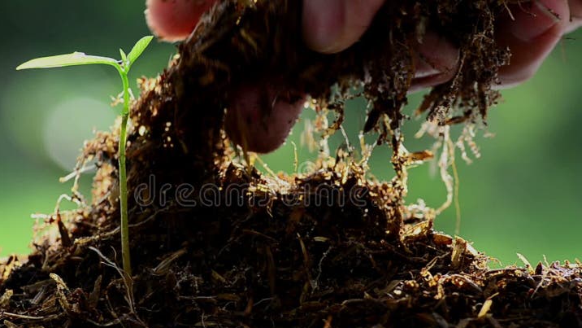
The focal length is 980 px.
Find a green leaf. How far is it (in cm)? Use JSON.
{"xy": [67, 61], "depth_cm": 20.0}
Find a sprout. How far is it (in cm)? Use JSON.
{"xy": [126, 92], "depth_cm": 20.4}
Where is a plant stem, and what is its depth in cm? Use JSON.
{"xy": [123, 178], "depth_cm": 20.5}
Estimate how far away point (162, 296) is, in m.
0.207
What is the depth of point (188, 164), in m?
0.238
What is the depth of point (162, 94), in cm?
23.3
